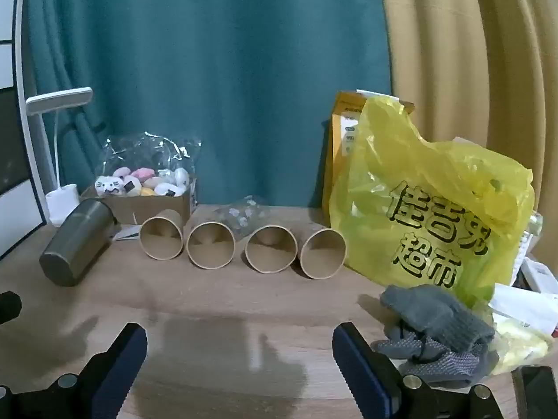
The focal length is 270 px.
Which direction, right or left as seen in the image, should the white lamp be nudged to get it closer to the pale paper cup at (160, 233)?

right

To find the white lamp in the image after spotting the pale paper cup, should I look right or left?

left

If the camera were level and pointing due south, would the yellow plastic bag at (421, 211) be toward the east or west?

west

